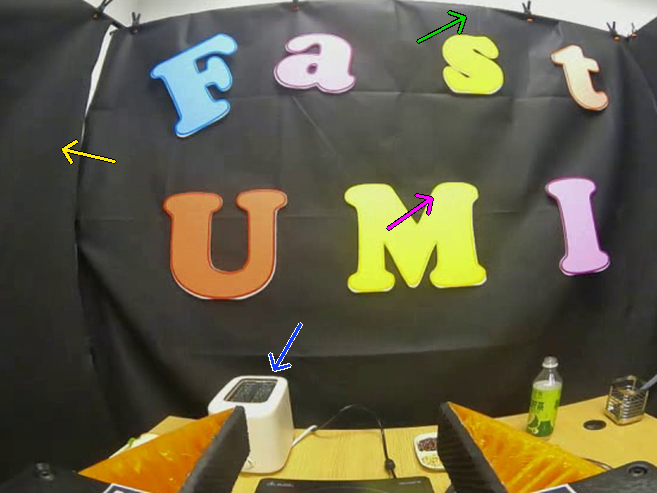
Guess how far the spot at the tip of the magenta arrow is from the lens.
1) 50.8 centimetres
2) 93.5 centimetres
2) 93.5 centimetres

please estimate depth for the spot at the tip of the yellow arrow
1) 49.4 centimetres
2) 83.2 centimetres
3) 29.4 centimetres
2) 83.2 centimetres

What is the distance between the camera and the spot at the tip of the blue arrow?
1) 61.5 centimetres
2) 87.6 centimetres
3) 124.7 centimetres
2) 87.6 centimetres

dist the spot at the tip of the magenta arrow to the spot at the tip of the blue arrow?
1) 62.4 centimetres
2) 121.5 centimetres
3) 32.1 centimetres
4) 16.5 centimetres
1) 62.4 centimetres

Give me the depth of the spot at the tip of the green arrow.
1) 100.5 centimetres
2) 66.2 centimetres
1) 100.5 centimetres

